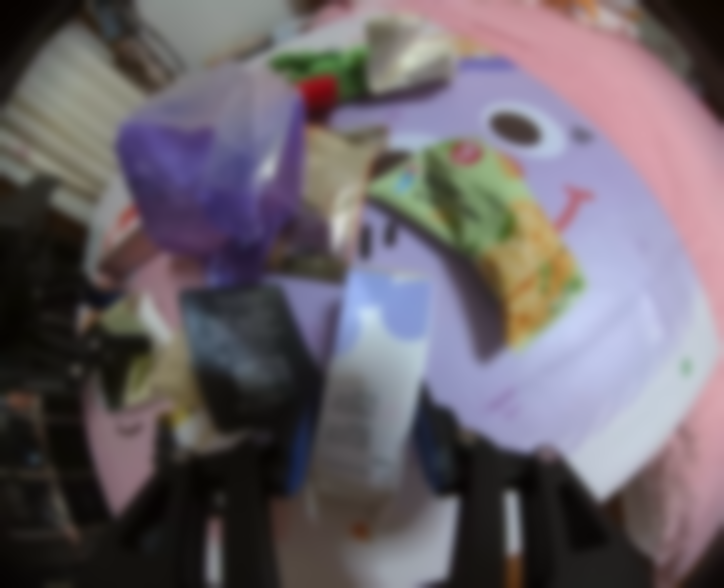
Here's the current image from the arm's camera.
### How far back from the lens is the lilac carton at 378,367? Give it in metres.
0.100 meters

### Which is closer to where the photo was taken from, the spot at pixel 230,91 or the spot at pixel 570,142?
The spot at pixel 230,91

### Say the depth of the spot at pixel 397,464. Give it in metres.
0.091 meters

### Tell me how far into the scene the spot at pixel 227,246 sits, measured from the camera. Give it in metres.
0.137 meters

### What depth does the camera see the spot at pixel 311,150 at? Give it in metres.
0.159 meters

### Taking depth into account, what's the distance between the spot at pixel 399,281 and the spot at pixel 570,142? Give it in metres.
0.183 meters

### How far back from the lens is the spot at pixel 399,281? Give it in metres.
0.105 meters

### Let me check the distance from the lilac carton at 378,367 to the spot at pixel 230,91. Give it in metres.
0.110 meters

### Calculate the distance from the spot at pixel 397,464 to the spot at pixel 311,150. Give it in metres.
0.181 meters

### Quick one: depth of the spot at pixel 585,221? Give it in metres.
0.122 meters

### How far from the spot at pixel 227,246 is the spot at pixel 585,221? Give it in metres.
0.212 meters

